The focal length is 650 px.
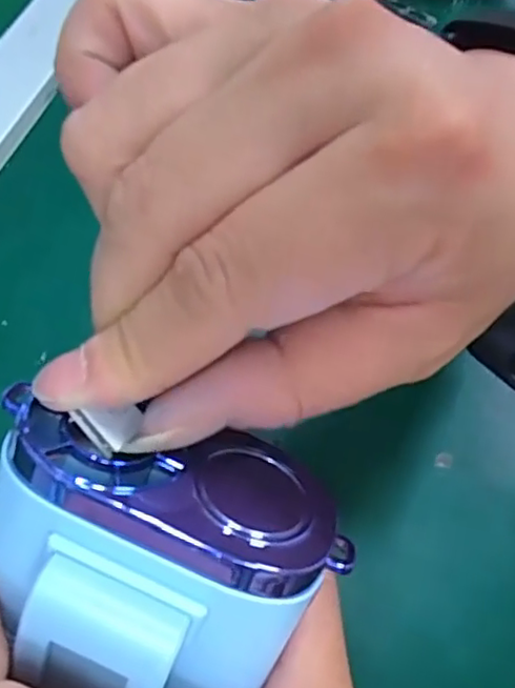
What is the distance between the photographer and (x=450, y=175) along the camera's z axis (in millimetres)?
96

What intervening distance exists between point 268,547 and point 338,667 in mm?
45

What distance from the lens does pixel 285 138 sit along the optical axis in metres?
0.106

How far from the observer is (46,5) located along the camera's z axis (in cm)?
36.3

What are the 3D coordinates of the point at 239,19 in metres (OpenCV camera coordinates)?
(-0.003, -0.060, 0.117)

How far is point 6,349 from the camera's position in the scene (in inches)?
10.12

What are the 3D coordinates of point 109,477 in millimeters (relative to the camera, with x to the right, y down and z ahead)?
(-28, 25, 122)

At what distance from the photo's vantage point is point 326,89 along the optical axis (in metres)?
0.102

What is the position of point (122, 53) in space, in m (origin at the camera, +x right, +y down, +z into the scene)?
(-0.029, -0.062, 0.135)

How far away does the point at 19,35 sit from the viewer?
348 mm

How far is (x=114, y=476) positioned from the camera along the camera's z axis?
0.400 feet

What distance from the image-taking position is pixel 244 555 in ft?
0.373

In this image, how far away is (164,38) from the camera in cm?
13.4
